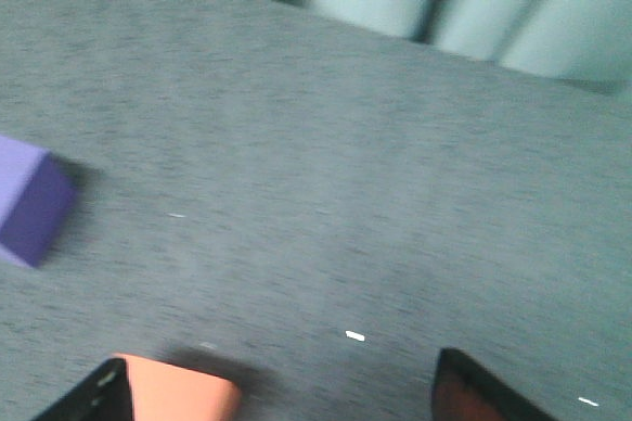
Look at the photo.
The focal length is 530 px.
(1) Tallying items from right to left across the image, does the orange cube at <184, 407> get tallied before the purple cube at <7, 195>?
Solution: Yes
(2) Suppose someone rolled the purple cube at <7, 195> directly at the orange cube at <184, 407>. Would it head toward the left or right of the photo?
Solution: Right
(3) If this photo were turned upside down, which would then appear higher in it: the orange cube at <184, 407> or the purple cube at <7, 195>?
Solution: The orange cube
